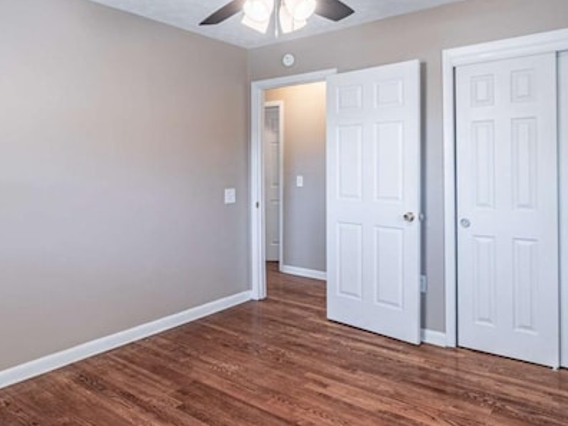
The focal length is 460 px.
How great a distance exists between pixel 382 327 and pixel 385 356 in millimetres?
402

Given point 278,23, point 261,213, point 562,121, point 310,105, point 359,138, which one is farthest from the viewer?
point 310,105

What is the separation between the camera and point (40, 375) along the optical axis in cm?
286

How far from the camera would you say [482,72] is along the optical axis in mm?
3123

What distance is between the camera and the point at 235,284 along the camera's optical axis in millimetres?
4356

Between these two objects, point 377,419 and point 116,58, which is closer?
point 377,419

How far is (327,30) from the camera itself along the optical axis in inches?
148

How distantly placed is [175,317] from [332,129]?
201cm

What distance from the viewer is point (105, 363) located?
304 cm

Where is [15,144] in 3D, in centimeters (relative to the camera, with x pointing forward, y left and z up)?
(269, 162, 41)

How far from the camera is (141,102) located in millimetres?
3408

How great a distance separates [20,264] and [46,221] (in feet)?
0.99

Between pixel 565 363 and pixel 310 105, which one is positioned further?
pixel 310 105

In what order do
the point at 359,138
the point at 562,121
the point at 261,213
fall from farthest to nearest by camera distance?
the point at 261,213 > the point at 359,138 > the point at 562,121

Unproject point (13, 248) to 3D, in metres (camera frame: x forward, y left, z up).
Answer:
(2.72, 1.64, -0.22)

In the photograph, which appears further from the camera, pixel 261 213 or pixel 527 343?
pixel 261 213

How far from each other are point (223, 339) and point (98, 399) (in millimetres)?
1094

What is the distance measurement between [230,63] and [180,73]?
2.09ft

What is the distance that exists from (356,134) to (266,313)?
1.77 metres

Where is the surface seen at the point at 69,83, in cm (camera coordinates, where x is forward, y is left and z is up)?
(295, 141, 85)

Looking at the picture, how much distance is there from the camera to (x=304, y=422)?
2.34 meters

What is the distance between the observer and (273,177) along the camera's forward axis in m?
6.09

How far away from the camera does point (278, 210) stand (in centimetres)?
594
